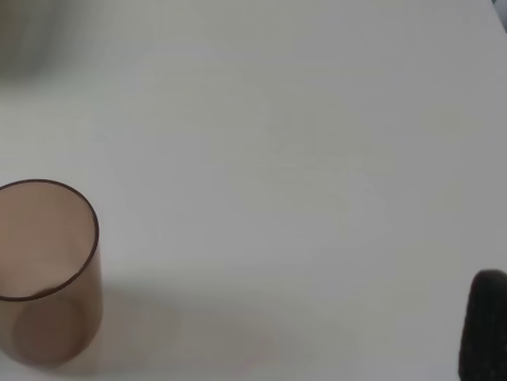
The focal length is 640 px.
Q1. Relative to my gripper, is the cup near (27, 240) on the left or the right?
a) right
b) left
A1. b

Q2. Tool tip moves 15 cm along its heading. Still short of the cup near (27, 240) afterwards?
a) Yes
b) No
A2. a

